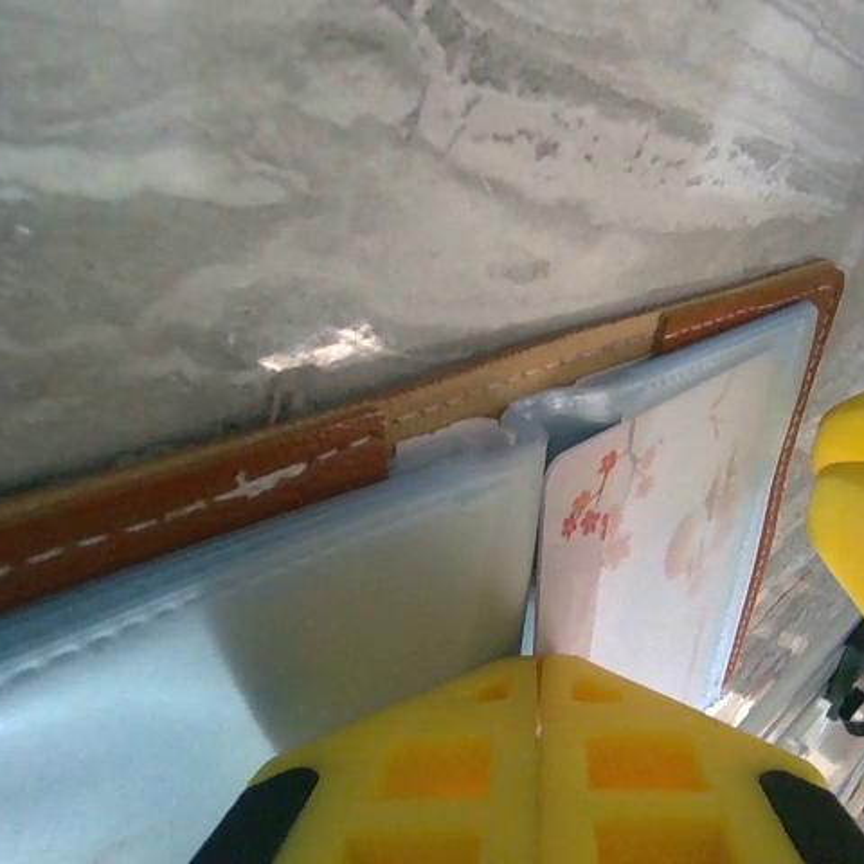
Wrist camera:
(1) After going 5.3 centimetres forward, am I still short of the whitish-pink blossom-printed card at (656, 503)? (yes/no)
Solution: no
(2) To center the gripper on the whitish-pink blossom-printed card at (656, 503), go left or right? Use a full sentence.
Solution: Aligning the TCP with the whitish-pink blossom-printed card at (656, 503) requires a shift to the right.
